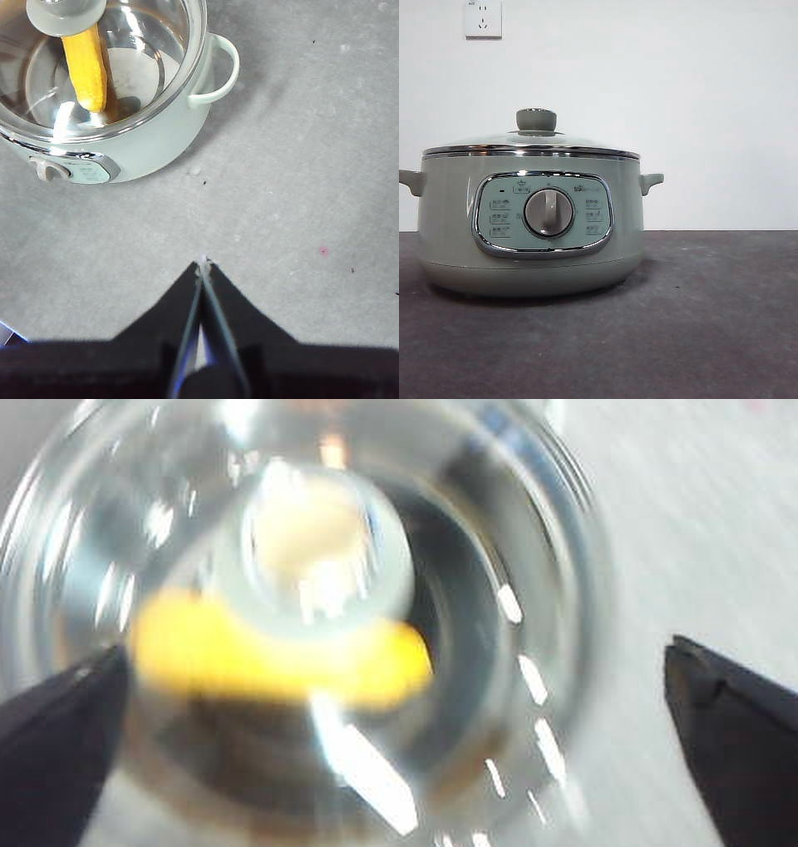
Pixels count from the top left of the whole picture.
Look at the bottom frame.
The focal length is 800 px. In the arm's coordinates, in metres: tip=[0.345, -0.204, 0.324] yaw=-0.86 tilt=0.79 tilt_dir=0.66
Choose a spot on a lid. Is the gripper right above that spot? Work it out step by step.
Lid: at (297, 591)
Spot straight below the gripper: (370, 810)
Offset right in the picture: about -0.027 m
Offset up in the picture: about 0.051 m
Picture right, in the arm's axes = (cos(yaw), sin(yaw)) = (cos(-0.86), sin(-0.86)) = (0.652, -0.758)
Picture up, in the arm's axes = (-sin(yaw), cos(yaw)) = (0.758, 0.652)
Move = offset right * picture right + offset up * picture up = -0.027 * (0.652, -0.758) + 0.051 * (0.758, 0.652) = (0.021, 0.054) m
Goal = tip + move = (0.345, -0.204) + (0.021, 0.054) = (0.366, -0.150) m
Length of the move = sqrt(0.021^2 + 0.054^2) = 0.058 m
Lined up (within 0.02 m)? 0.058 >= 0.02, so no
